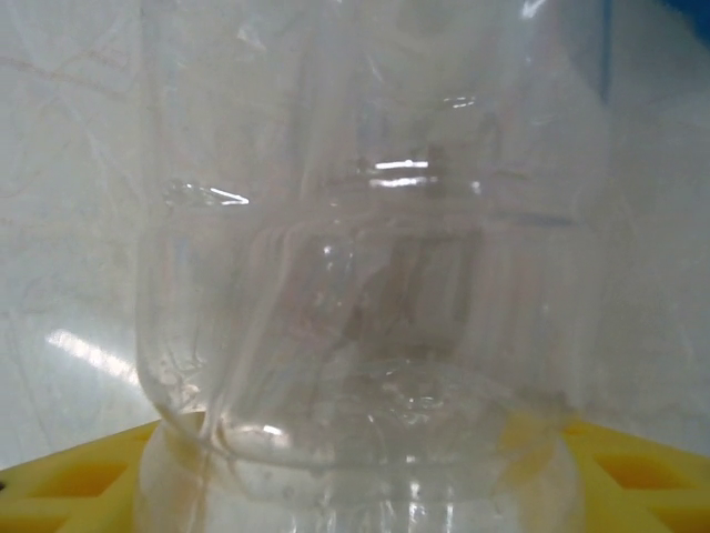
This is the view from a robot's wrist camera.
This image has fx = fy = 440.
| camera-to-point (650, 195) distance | 9cm |
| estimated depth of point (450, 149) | 9cm |
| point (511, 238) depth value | 9cm |
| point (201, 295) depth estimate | 10cm |
